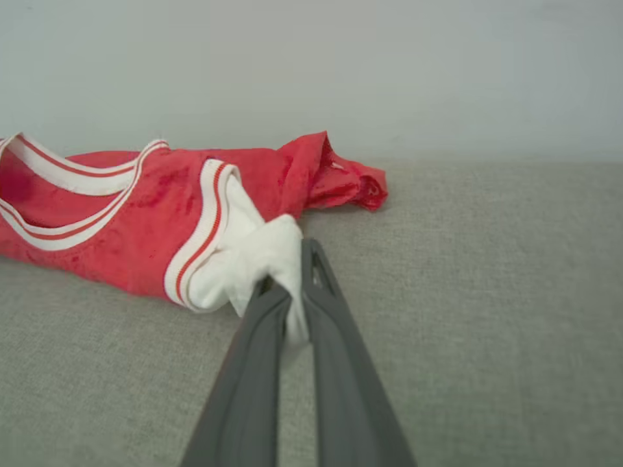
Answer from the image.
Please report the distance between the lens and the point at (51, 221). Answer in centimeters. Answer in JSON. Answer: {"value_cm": 20.5}
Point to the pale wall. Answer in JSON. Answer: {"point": [294, 64]}
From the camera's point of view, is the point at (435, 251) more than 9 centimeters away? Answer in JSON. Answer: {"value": true}
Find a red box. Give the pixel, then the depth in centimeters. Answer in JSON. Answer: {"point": null, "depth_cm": null}
